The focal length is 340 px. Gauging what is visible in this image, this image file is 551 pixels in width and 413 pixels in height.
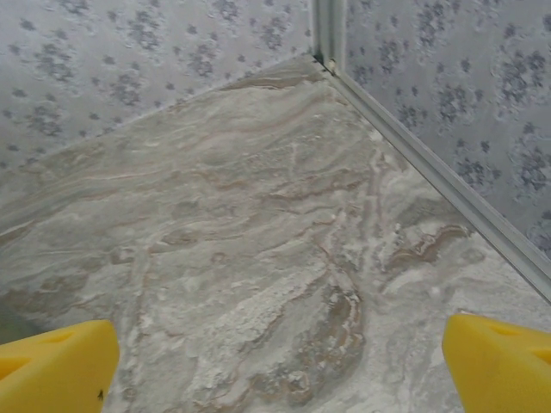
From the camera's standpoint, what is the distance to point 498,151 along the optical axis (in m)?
0.340

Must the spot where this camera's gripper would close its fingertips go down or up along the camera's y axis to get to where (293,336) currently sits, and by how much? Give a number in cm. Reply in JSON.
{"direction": "down", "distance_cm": 7.4}

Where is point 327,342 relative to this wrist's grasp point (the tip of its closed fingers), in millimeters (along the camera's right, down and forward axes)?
(41, 76, 184)

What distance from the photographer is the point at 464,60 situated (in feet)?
1.090

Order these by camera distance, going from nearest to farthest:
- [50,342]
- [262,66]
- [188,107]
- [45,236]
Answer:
[50,342] → [45,236] → [188,107] → [262,66]

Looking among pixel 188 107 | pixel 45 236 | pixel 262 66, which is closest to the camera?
pixel 45 236

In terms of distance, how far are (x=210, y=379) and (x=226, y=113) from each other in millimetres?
332

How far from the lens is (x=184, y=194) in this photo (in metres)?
0.390

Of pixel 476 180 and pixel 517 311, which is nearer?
pixel 517 311

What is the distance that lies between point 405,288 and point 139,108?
1.431ft

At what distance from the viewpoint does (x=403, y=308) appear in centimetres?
28.4

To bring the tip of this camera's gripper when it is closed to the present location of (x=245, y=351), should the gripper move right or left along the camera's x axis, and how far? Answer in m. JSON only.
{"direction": "left", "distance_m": 0.027}

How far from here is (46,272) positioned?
1.160 feet

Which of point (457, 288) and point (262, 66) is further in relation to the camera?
point (262, 66)

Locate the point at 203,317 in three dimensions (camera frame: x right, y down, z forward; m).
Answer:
(-0.066, 0.100, 0.303)

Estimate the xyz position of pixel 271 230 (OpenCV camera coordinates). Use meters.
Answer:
(-0.005, 0.024, 0.346)

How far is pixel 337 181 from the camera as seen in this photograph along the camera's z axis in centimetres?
36.9

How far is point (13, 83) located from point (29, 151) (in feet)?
0.333

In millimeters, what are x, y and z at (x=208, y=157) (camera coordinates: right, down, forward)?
(-85, -62, 419)

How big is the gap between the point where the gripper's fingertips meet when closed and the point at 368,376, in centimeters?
20.4

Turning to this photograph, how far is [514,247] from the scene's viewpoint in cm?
31.6

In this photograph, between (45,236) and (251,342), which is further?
(45,236)

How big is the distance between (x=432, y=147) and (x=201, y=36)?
0.346 metres

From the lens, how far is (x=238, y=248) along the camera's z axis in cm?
33.9

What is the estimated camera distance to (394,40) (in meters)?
0.414

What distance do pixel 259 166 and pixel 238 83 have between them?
17.4cm

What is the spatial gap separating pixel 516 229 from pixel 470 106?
5.51 inches
